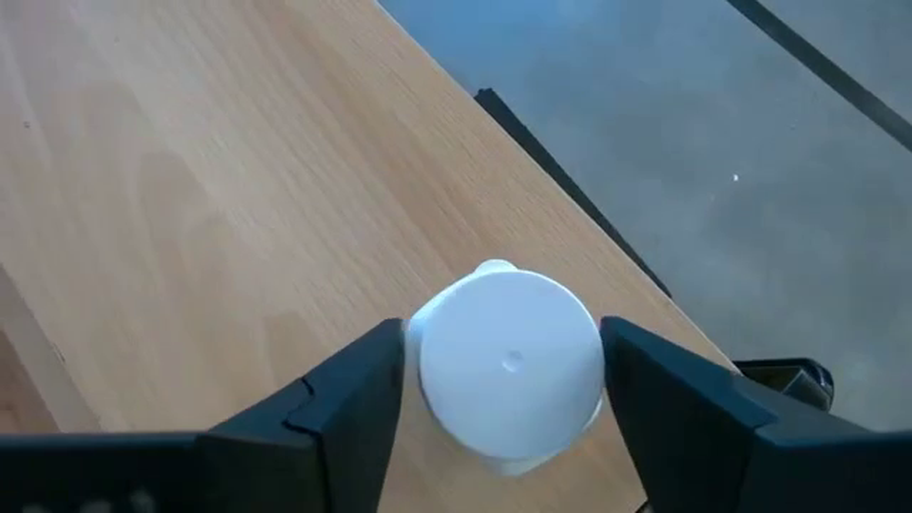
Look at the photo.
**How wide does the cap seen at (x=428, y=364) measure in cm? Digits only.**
3.8

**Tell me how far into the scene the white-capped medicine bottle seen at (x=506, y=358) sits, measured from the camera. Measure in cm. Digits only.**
9.3

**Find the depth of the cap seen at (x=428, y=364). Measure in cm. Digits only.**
9.3

